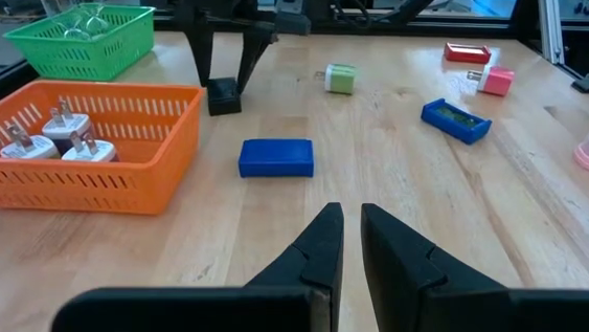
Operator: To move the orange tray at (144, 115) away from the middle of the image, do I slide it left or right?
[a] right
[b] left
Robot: [b]
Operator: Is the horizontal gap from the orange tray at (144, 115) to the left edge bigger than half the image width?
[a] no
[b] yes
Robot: [a]
